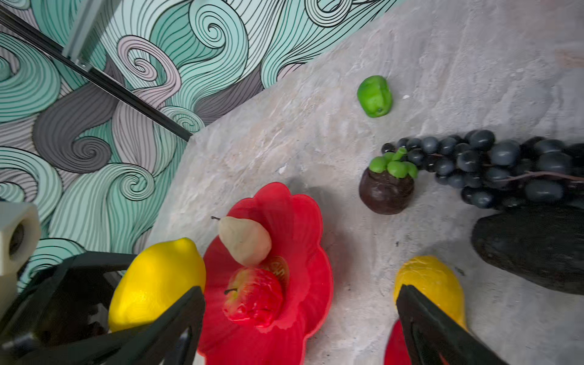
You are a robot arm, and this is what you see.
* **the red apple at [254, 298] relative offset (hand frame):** left by 0.054 meters, down by 0.147 meters, forward by 0.102 meters
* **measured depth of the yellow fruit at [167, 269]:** 0.155 meters
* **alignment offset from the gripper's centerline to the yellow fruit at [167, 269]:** left by 0.099 meters, down by 0.039 meters
